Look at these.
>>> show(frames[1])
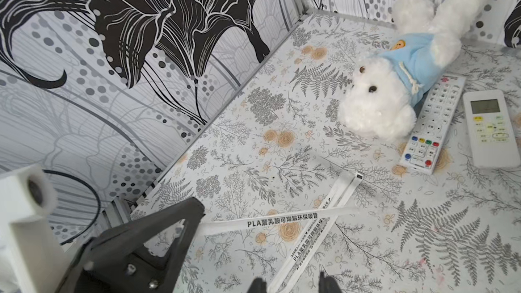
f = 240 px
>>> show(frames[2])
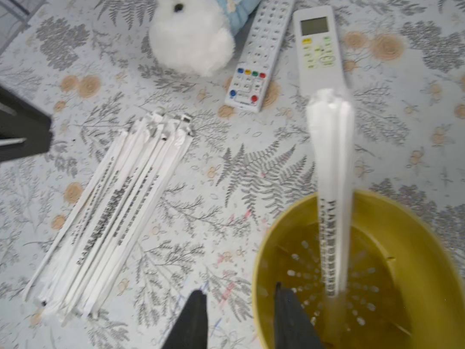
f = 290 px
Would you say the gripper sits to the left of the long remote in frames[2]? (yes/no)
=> Yes
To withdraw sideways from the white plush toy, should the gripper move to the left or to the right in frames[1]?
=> left
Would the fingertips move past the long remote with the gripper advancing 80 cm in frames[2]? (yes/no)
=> Yes
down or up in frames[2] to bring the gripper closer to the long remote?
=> up
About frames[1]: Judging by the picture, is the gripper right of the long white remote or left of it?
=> left
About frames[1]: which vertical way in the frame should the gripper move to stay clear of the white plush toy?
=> down
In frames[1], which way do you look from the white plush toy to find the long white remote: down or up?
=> down
